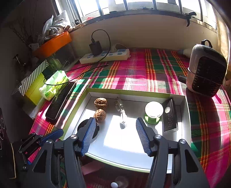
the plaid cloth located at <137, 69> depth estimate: 28.8 cm
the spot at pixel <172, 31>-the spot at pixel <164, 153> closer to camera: the spot at pixel <164, 153>
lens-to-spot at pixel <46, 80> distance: 31.5 cm
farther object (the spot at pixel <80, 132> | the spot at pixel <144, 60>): the spot at pixel <144, 60>
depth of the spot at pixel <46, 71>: 42.8 cm
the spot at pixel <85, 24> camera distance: 36.7 cm
